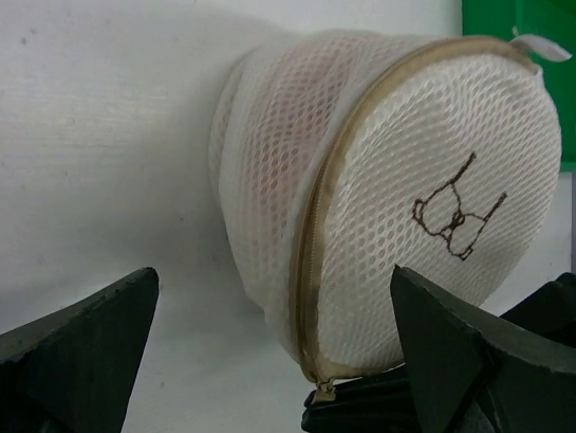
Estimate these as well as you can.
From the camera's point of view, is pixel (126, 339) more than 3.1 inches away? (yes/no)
Yes
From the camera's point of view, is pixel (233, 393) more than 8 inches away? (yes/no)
Yes
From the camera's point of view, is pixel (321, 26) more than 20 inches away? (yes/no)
No
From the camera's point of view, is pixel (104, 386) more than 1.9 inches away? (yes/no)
Yes
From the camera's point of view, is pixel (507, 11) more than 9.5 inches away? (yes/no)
Yes
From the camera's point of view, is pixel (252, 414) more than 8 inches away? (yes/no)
Yes
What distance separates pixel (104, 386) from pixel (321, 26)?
Roughly 10.7 inches
